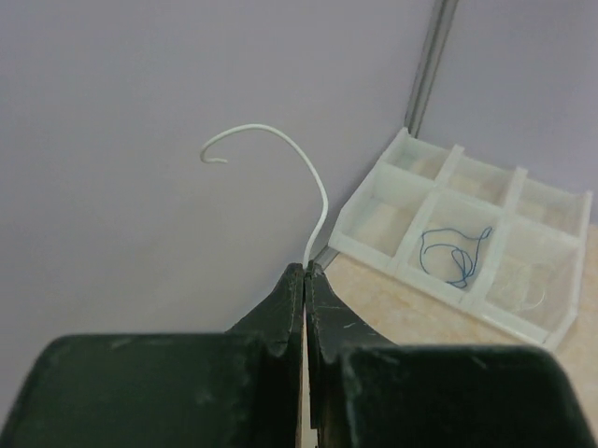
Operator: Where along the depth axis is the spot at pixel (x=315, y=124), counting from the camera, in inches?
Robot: Roughly 18.8 in
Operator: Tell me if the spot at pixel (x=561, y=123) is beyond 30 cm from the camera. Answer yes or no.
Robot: Yes
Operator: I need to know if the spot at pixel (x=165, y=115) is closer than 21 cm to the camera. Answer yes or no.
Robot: No
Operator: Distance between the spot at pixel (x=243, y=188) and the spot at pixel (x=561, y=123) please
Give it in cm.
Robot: Roughly 59.0 cm
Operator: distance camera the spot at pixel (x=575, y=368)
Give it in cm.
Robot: Roughly 52.1 cm
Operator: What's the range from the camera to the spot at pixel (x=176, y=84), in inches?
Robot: Roughly 10.8 in
